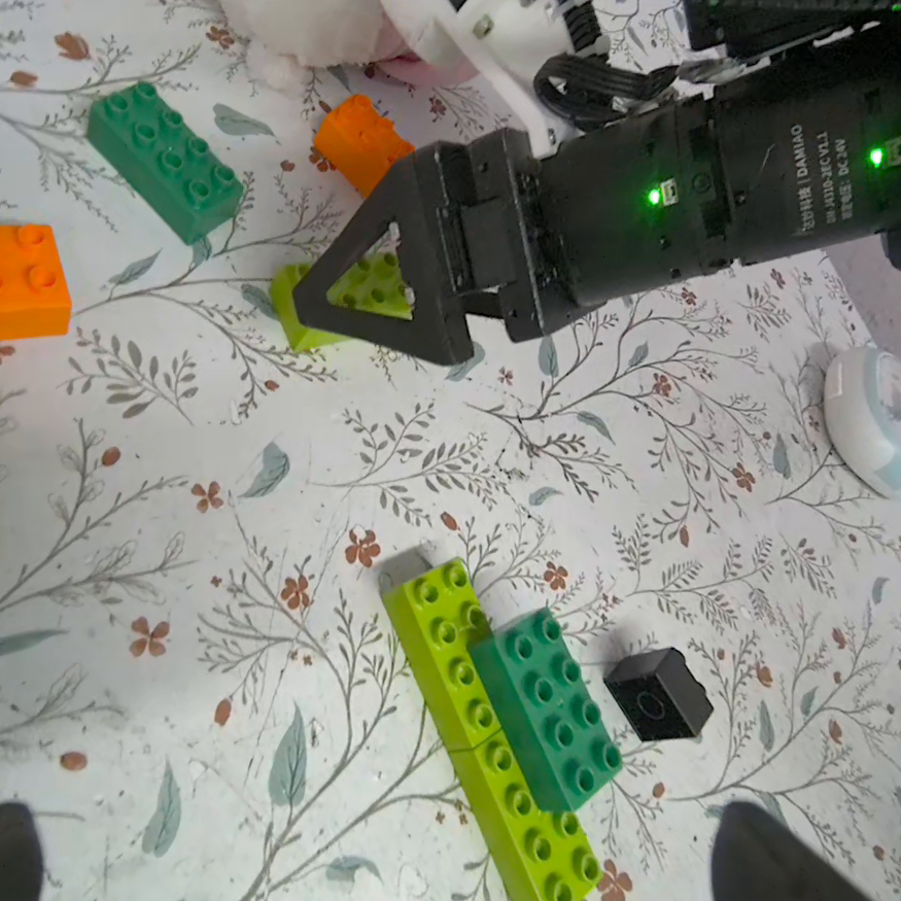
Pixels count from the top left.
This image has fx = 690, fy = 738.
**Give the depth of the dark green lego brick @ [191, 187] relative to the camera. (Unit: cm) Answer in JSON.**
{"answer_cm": 29.5}

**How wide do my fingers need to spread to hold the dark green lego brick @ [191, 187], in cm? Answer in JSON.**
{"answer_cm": 3.6}

